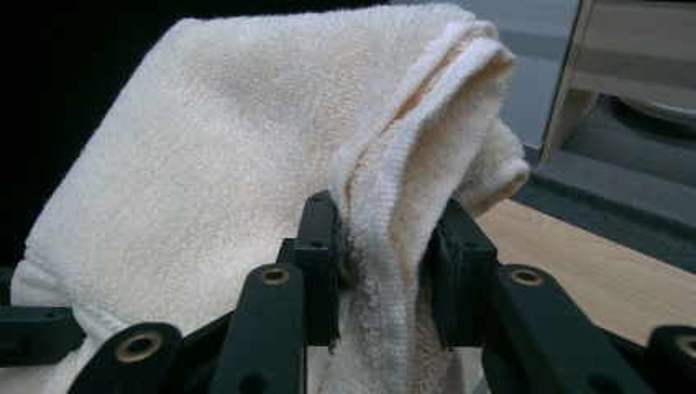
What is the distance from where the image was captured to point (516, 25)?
1.166 metres

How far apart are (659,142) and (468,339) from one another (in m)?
1.767

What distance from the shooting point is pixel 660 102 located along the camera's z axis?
103.1cm

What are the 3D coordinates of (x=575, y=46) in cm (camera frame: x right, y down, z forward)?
(70.8, -46.8, 109.3)

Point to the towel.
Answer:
(386,247)

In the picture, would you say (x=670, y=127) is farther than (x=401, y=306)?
Yes

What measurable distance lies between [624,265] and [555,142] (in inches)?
45.29

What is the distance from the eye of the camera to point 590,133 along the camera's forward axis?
1456mm

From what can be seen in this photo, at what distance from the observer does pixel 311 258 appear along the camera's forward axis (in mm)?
71

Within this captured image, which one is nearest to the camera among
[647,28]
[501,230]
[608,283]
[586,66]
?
[608,283]

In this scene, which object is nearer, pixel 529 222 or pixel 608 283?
pixel 608 283

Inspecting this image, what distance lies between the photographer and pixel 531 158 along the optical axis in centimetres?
136.9

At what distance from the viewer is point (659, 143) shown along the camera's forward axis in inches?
53.37

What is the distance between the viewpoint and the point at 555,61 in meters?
1.140

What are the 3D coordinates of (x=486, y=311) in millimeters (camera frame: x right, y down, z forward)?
(29, 24, 74)

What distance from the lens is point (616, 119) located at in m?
1.512

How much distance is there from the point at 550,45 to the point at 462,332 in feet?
4.361

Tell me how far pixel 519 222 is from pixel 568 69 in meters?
0.983
